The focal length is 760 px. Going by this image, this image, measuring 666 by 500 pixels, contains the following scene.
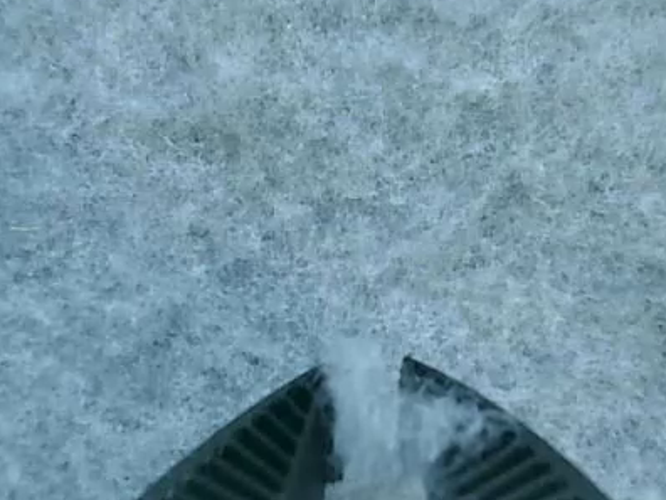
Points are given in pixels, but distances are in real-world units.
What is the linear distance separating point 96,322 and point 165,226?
21 millimetres

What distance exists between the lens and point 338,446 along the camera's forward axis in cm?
12.3

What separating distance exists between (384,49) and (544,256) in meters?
0.048

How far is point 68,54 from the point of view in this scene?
0.150 m

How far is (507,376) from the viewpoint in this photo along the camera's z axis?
0.432ft

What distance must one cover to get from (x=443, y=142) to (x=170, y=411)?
2.73 inches

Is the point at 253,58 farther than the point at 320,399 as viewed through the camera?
Yes

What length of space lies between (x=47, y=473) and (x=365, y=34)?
0.324 feet

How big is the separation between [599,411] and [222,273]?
7.2 cm

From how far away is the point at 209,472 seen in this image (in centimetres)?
10.0

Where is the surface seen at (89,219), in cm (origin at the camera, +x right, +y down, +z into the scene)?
(-4.5, -0.6, 14.5)

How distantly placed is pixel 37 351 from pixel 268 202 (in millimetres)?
50

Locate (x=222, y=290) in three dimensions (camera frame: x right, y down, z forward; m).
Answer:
(-0.020, 0.007, 0.140)

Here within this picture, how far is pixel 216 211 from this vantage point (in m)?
0.142

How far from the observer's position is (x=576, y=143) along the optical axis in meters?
0.135

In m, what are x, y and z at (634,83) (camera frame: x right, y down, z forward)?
(0.055, -0.030, 0.135)

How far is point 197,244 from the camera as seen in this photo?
0.142 meters

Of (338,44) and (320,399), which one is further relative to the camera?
(338,44)

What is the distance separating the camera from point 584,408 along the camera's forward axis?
12.9 centimetres

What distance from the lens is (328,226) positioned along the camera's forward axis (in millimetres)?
139
